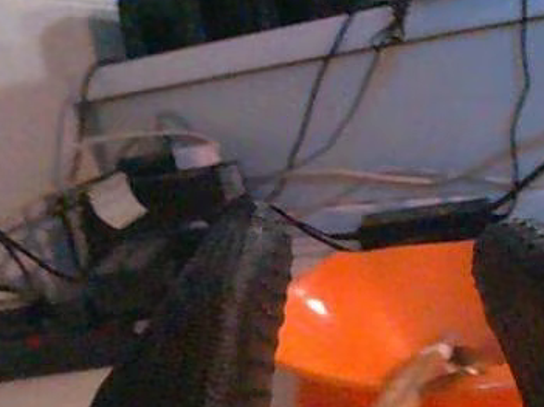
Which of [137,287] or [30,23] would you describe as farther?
[30,23]

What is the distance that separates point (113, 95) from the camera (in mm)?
767

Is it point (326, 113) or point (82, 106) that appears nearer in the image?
point (326, 113)

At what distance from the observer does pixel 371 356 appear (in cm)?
33.6

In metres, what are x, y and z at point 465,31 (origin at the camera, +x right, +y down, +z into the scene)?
(0.180, -0.160, 0.566)

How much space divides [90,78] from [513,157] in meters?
0.49

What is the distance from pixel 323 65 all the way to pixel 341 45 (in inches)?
1.22

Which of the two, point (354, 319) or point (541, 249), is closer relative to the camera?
point (541, 249)

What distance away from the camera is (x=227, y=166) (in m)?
0.66

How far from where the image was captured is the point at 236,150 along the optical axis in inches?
28.36

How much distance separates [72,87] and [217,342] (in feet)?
2.53

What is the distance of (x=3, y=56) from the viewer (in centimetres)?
71.4

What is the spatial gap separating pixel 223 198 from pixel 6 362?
9.83 inches

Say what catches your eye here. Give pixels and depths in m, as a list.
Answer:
- pale utensil [413,383]: 0.253 m

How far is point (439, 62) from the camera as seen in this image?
0.58 meters

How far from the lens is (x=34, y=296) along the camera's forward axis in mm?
516

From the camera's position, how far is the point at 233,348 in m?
0.07

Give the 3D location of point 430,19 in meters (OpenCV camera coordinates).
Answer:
(0.147, -0.172, 0.572)
